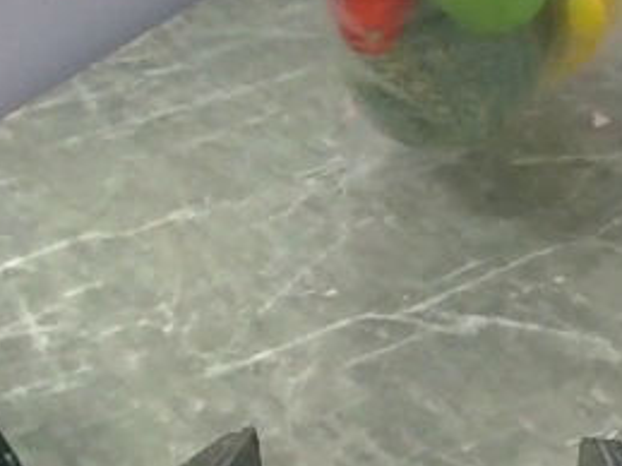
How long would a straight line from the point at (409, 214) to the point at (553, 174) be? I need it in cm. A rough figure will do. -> Roughly 10 centimeters
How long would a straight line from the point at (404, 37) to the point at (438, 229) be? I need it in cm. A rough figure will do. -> Roughly 17 centimeters
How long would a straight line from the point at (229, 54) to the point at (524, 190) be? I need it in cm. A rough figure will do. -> Roughly 27 centimeters
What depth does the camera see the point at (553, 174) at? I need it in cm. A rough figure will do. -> Roughly 69 centimeters
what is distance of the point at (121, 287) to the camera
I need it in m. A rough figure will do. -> Roughly 0.71 meters
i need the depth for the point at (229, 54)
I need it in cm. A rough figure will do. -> Roughly 83 centimeters
